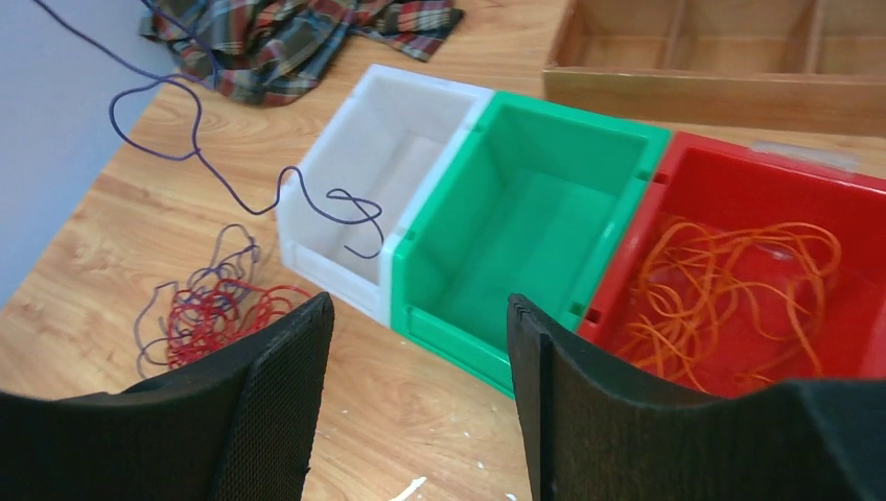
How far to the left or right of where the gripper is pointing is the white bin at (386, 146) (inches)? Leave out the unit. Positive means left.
1.7
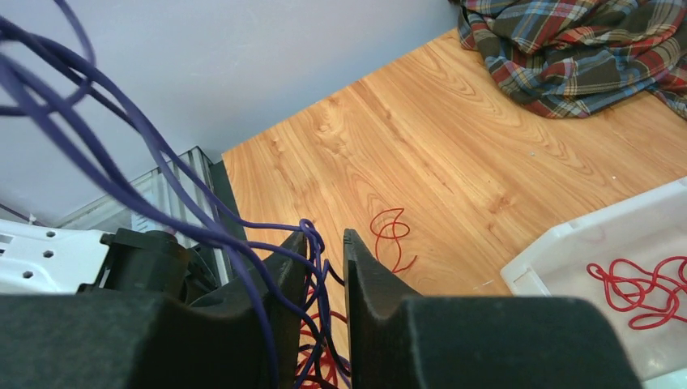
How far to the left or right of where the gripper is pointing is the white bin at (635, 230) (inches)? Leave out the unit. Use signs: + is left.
-10.3
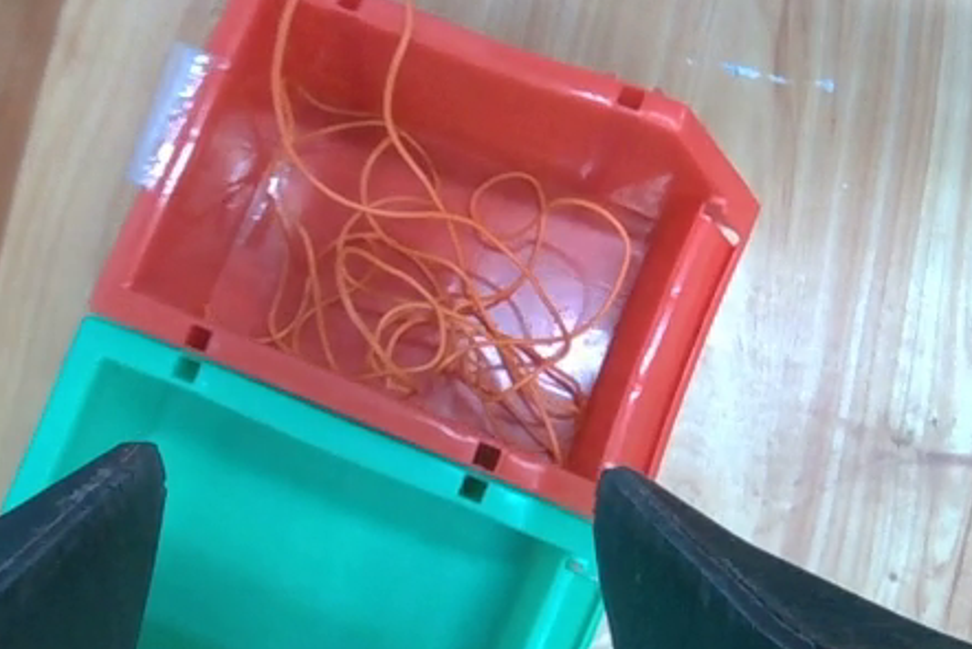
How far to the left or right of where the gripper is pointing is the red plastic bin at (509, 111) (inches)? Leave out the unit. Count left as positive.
-1.5
